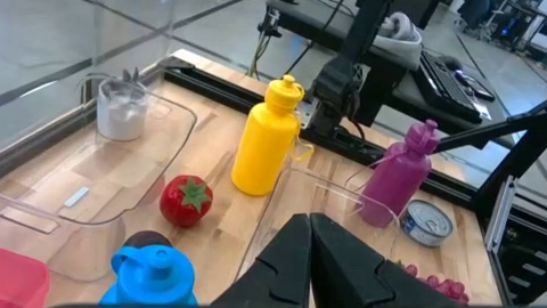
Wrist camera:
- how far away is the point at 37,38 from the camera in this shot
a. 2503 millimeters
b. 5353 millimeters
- a.
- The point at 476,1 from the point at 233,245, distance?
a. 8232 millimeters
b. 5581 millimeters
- b.
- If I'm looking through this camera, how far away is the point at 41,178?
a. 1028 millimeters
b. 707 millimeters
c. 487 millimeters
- c.
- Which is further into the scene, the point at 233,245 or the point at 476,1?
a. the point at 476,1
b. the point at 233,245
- a.
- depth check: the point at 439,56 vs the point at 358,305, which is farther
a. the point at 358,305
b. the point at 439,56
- b.
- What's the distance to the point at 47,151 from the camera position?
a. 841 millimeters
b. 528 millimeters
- b.
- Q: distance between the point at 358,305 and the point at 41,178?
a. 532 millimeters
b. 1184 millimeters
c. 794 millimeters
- a.
